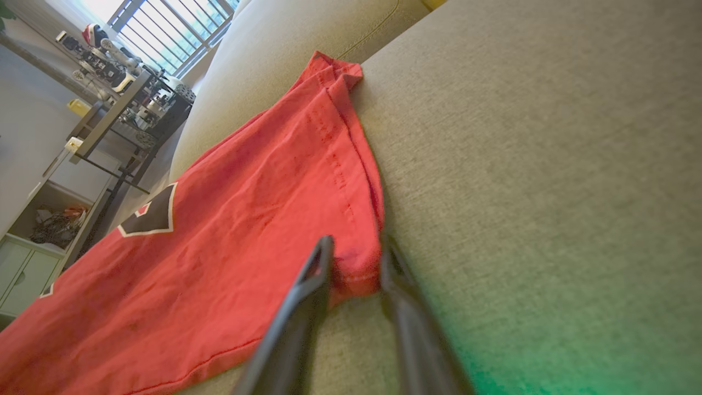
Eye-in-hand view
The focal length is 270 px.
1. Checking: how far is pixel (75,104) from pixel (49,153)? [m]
0.468m
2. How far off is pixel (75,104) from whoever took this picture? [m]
2.210m
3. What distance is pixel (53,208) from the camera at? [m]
1.938m
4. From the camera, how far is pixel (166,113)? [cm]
238.9cm
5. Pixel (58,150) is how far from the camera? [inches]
88.0in
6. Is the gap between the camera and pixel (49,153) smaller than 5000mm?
yes
